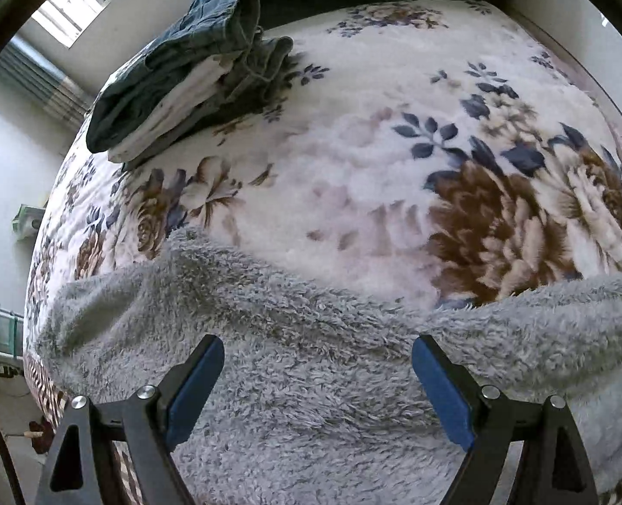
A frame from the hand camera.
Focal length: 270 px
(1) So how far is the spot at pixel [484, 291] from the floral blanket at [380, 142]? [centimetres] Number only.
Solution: 16.5
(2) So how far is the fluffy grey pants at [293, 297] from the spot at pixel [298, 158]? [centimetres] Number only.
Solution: 15.0
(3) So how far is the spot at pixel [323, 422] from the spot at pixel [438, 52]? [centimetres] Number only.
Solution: 44.8
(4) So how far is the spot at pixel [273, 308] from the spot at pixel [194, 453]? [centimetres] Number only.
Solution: 14.4
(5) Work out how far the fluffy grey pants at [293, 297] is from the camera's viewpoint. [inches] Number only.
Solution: 7.0
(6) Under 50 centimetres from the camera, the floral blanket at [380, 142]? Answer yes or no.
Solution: Yes.
